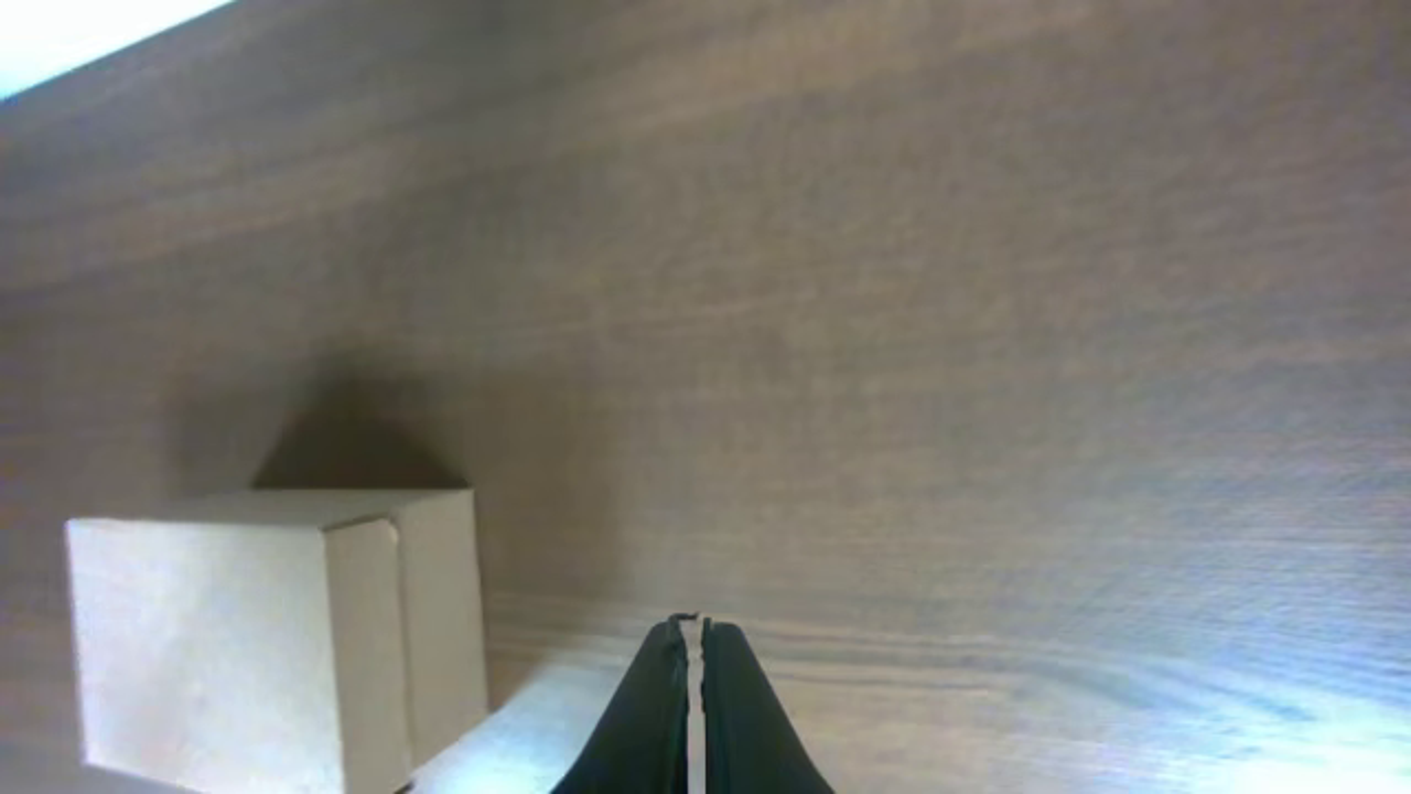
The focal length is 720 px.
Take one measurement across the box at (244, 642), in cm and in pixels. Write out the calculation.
True size ≈ 21.7 cm
Edges: (76, 642), (481, 642)
Size in pixels = 481 - 76 = 405 px
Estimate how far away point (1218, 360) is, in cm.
27.1
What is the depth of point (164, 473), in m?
0.512
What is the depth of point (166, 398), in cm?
50.8
